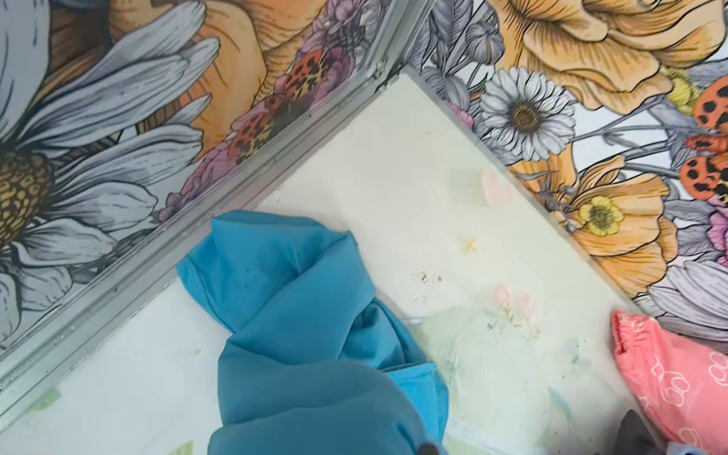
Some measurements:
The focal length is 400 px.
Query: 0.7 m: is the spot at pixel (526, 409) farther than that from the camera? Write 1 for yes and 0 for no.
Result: 0
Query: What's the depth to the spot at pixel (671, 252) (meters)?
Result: 0.476 m
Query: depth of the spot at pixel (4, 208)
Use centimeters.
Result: 24.8 cm
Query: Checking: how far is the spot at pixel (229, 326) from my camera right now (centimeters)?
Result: 34.2 cm
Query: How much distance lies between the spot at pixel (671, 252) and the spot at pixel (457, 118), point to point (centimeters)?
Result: 33.5 cm
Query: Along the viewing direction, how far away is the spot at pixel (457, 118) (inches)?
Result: 22.3 in
